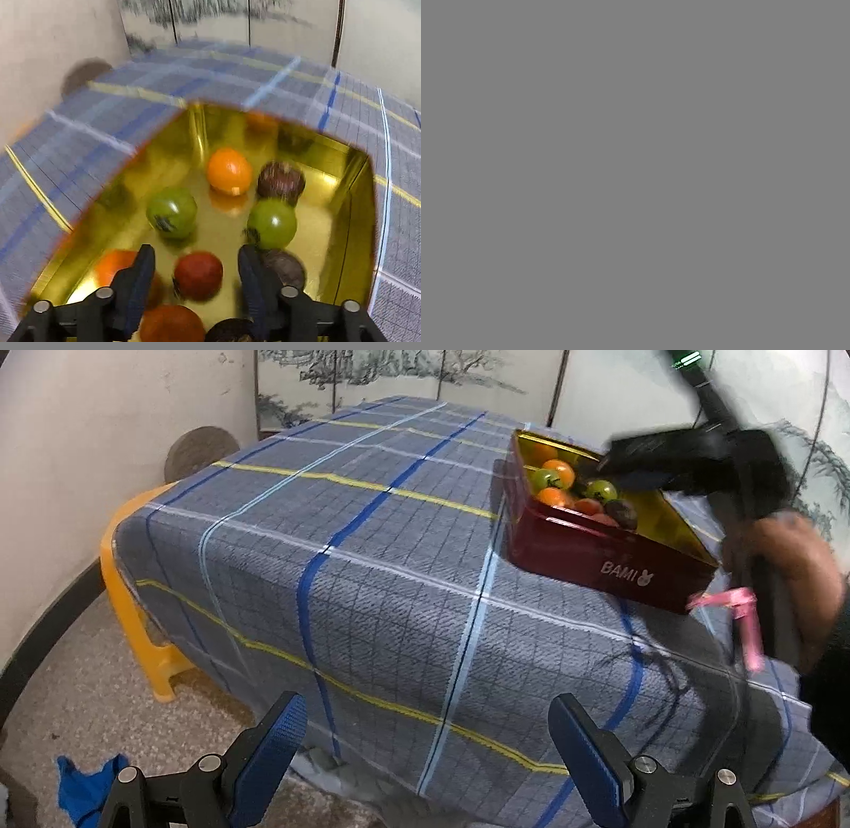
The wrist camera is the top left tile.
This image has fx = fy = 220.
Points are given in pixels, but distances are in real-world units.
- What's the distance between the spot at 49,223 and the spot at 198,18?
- ~50.8 inches
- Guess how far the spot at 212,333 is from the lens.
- ~3.9 inches
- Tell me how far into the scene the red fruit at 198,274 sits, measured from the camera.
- ~4.7 inches
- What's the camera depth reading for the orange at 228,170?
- ~6.9 inches
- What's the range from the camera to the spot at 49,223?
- ~6.8 inches
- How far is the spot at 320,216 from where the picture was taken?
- ~6.7 inches
